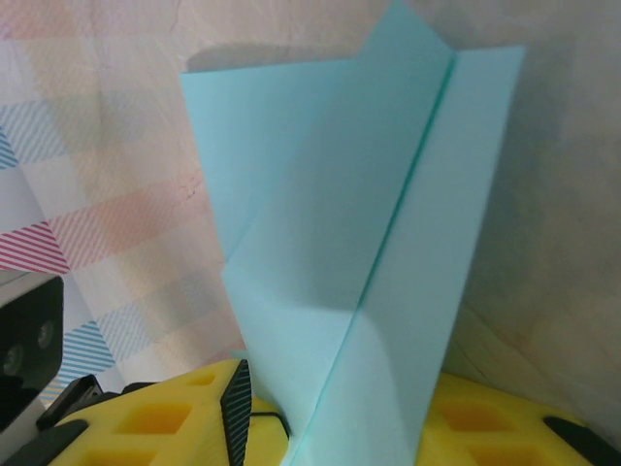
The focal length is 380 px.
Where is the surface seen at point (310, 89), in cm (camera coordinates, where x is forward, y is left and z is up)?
(7.7, -0.1, 2.9)

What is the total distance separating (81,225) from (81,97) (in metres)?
0.18

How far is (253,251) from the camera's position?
11.4 cm

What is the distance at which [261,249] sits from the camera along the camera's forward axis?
0.11 metres

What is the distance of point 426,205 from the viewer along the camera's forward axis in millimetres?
66

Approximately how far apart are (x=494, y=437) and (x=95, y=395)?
0.19 metres

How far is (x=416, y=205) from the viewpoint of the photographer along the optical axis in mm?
67

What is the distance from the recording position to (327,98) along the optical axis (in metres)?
0.07

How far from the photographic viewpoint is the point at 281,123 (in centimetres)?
8.7

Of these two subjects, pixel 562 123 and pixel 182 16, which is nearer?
pixel 562 123

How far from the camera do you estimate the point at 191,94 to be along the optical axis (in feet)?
0.37

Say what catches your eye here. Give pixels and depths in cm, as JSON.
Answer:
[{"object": "paper plane", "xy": [388, 244], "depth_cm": 7.5}]

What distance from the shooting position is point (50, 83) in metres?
0.23

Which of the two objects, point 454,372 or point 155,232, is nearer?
point 454,372

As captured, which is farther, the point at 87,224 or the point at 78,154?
the point at 87,224

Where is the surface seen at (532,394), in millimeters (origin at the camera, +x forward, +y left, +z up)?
(67, -40, -28)

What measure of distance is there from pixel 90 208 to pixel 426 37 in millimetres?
286

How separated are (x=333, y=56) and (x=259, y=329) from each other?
9.3 centimetres
